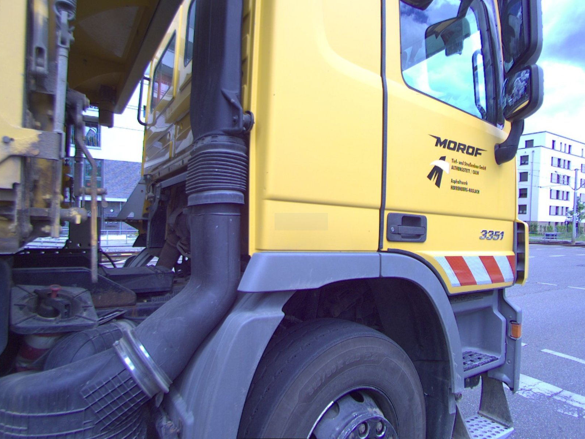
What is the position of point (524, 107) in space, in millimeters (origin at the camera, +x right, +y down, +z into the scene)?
(1094, -507, 1742)

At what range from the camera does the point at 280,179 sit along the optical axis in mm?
1495

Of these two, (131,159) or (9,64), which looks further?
(131,159)

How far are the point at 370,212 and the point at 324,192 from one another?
22cm

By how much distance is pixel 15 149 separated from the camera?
113cm

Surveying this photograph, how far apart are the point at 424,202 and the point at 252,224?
2.36 ft

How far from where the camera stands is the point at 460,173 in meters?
1.80

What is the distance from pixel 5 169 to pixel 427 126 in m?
1.69

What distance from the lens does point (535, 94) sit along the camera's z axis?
1692mm

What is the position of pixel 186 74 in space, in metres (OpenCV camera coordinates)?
(-0.38, -0.50, 1.27)

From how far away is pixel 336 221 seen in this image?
148 cm

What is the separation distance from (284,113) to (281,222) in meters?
0.45

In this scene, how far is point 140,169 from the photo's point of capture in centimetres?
292

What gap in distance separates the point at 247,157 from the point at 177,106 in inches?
13.5

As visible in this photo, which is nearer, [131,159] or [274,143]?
[274,143]

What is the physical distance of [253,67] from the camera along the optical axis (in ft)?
3.73

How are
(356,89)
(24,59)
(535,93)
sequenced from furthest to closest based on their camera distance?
(535,93)
(24,59)
(356,89)

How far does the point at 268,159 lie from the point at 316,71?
16.0 inches

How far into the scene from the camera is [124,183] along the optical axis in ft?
9.24

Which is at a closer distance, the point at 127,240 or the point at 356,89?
the point at 356,89

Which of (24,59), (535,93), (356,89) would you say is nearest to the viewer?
(356,89)

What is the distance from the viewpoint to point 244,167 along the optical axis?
1460 millimetres

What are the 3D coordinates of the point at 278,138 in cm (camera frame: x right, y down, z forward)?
(-6, -33, 152)
